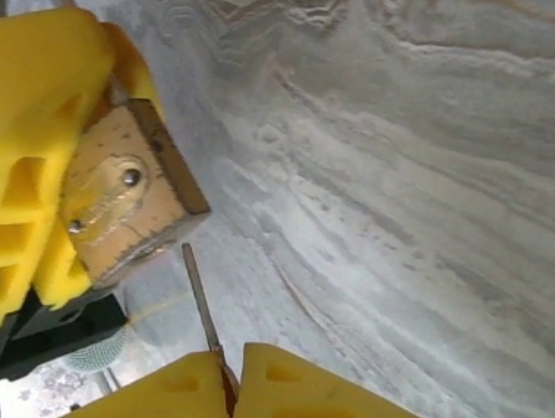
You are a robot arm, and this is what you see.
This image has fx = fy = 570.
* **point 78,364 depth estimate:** 36.1 centimeters.
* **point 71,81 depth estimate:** 9.8 centimeters.
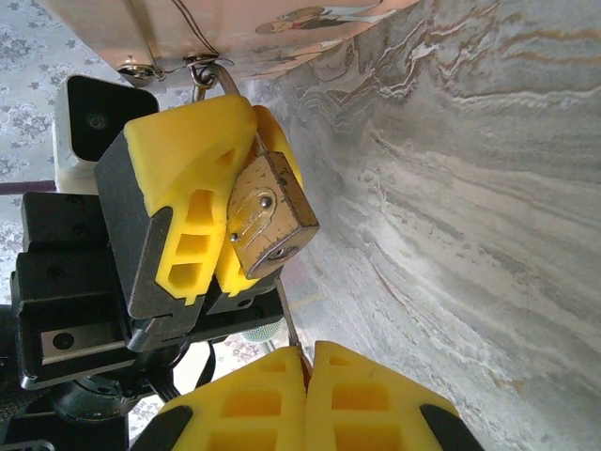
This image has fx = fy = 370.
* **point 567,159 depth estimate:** 6.7 centimeters.
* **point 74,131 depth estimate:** 15.6 centimeters.
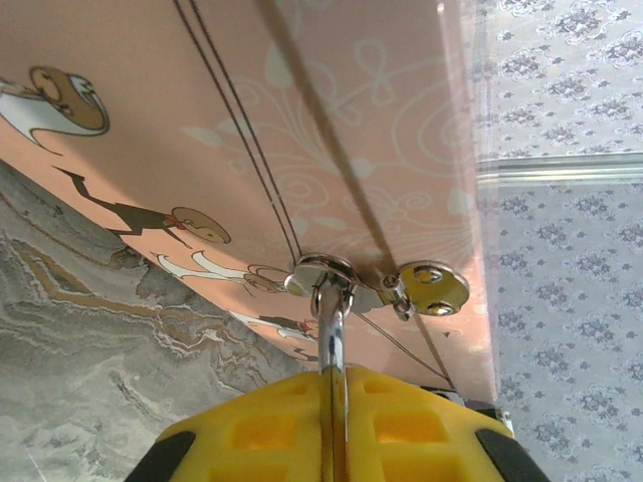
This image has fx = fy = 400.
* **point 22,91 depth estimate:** 6.0 centimeters.
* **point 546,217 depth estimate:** 74.9 centimeters.
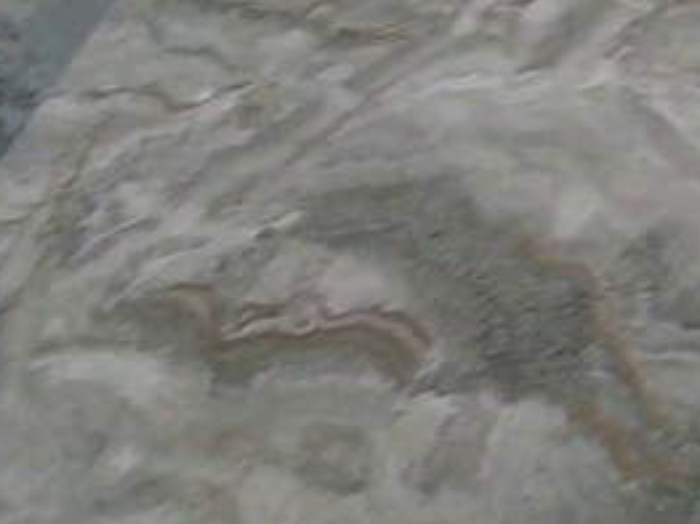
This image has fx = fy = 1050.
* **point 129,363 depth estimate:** 25.5 centimeters.
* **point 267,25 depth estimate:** 31.9 centimeters.
